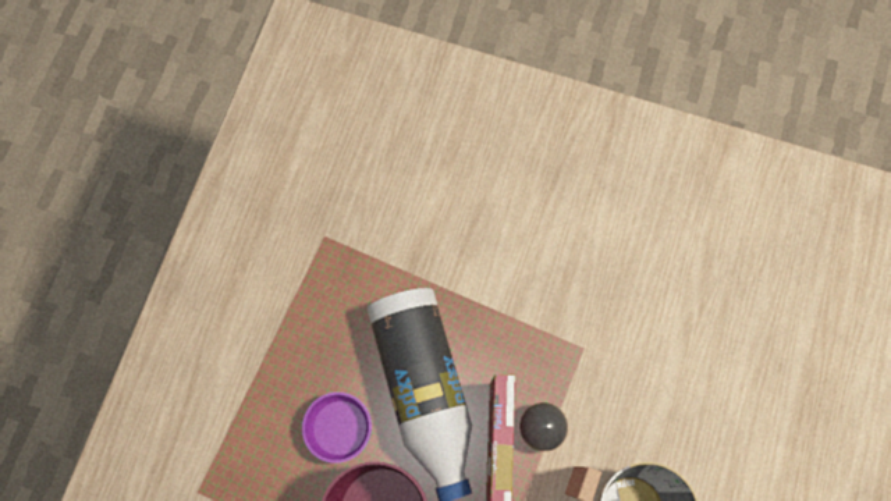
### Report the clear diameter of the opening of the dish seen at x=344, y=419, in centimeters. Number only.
5.6

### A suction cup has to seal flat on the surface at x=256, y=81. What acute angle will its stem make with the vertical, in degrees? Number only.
0

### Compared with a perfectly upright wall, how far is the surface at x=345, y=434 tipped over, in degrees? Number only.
90

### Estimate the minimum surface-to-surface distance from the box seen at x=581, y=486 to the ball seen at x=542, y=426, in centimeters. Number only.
2.3

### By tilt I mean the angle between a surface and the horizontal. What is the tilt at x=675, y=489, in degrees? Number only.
80

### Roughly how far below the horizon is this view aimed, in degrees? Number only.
76

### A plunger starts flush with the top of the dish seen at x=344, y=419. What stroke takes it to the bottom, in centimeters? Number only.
2.1

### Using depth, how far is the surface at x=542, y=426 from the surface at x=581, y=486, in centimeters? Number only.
6.3

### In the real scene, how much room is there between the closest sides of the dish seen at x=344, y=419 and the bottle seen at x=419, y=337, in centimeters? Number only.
2.3

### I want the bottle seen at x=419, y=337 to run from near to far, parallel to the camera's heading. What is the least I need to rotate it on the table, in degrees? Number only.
16

